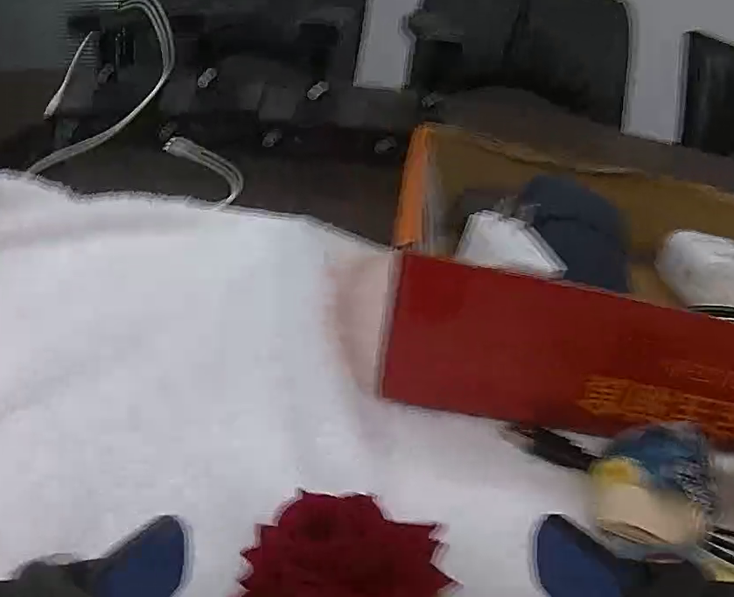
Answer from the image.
pixel 31,158 vs pixel 495,410 depth delta = 19.8 cm
nearest to cam (pixel 424,59|the red rose near 345,582) = The red rose near 345,582
dist pixel 495,410 to the red rose near 345,582 = 12.4 cm
extra depth of pixel 673,108 over pixel 75,269 = 226.7 cm
pixel 380,31 vs pixel 254,316 nearer camera = Pixel 254,316
